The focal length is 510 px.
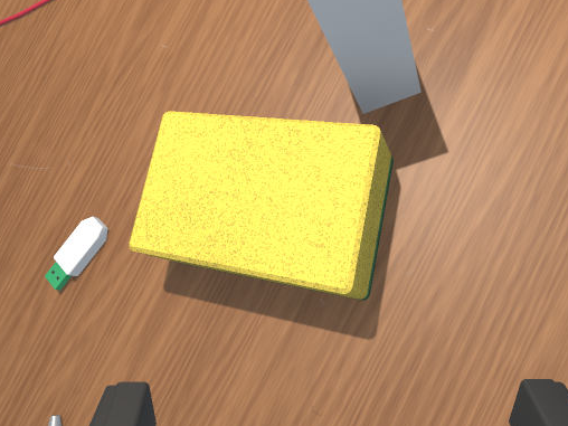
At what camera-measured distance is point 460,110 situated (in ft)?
0.785

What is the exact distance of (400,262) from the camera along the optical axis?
233 millimetres

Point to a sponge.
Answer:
(267, 199)

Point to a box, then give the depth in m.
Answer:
(359, 11), 0.179 m

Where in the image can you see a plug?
(77,252)

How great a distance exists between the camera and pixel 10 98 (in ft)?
1.131

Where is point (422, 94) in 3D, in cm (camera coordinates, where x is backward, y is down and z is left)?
(-24.7, -5.7, -6.7)

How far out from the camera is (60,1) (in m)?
0.350

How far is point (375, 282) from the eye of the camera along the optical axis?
0.771 ft

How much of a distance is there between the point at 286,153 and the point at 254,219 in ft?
0.103

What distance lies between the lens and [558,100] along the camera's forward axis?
0.741ft

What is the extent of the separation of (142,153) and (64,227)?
0.216 ft

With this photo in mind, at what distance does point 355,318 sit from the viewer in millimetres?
234

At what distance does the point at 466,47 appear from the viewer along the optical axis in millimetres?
245

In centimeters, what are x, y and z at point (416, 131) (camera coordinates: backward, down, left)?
(-24.4, -3.9, -6.3)
